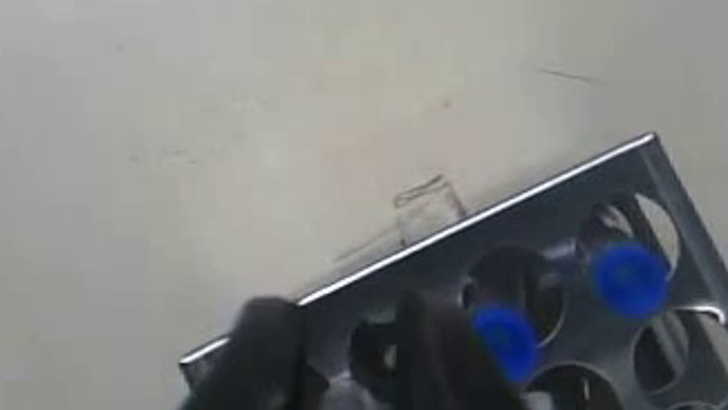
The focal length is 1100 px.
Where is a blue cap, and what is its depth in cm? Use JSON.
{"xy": [626, 269], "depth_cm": 19.2}
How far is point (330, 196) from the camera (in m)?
0.313
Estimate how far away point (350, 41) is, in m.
0.321
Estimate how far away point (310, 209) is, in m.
0.312
